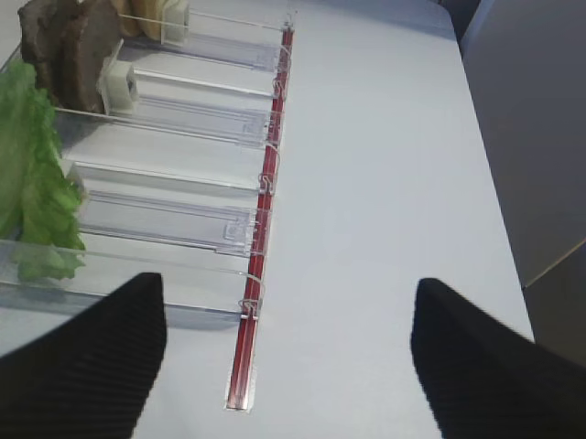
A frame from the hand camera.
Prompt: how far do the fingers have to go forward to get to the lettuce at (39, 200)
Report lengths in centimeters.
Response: 13.1

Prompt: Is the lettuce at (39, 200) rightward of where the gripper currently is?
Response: No.

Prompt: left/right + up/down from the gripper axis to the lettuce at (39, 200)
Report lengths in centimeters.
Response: left by 14.2 and down by 2.2

